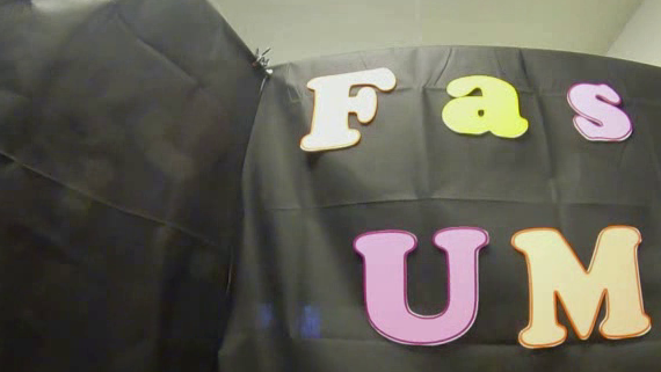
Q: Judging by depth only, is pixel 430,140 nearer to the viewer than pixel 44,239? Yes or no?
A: no
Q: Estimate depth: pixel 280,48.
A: roughly 262.1cm
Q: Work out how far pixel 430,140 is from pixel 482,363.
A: roughly 64.0cm
